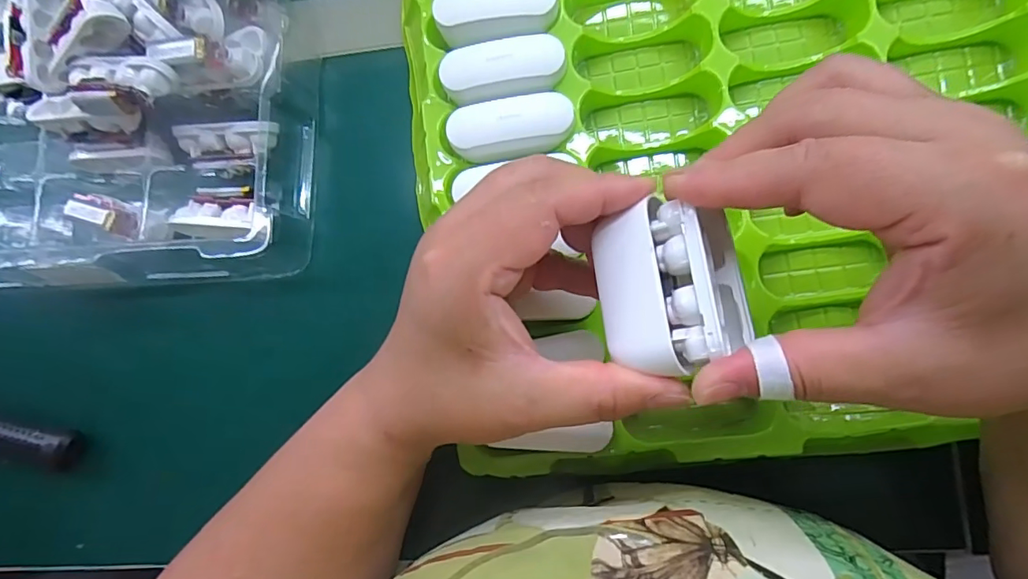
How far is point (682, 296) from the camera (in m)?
0.17
